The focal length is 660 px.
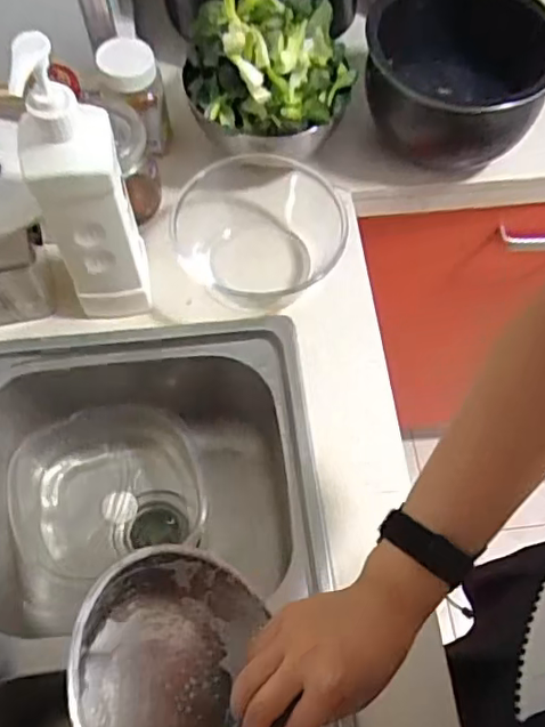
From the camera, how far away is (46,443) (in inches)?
33.29

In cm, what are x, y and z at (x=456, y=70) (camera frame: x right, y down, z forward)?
(24.1, -35.5, 93.0)

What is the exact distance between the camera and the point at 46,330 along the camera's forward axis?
2.570 feet

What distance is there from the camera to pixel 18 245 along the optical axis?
0.746 meters

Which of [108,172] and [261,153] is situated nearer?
[108,172]

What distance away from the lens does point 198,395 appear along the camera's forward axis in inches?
32.67

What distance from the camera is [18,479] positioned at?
789 millimetres

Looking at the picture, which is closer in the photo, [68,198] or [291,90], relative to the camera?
[68,198]

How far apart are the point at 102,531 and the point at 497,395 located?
57.8cm

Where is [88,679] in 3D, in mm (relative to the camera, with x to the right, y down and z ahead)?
(-109, 189, 365)

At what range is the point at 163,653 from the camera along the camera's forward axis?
1.357 ft

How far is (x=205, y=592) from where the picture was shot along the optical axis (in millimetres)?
451

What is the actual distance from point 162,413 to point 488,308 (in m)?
0.564

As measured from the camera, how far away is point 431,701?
56.0cm

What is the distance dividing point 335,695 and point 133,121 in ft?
2.159

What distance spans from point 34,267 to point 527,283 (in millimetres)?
716

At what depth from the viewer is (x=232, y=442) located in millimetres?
880

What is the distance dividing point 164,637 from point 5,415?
450 mm

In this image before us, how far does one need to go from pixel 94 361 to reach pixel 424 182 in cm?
46.6

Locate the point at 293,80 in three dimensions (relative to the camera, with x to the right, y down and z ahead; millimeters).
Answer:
(28, -293, 812)
